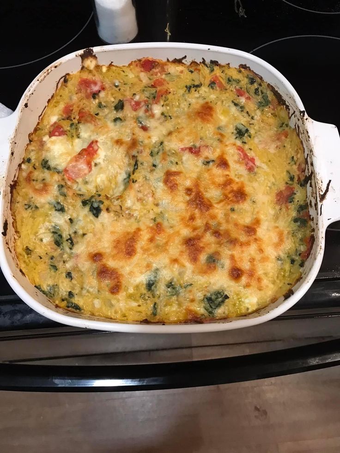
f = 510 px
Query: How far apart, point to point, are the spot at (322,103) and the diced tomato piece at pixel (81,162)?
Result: 23.0 centimetres
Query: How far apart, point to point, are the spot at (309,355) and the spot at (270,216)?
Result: 11.2 centimetres
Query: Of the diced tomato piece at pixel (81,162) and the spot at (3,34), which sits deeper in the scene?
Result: The spot at (3,34)
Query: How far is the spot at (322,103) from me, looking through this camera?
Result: 47.1 centimetres
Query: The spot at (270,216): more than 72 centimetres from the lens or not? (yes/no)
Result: No
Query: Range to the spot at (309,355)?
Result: 37.0 centimetres
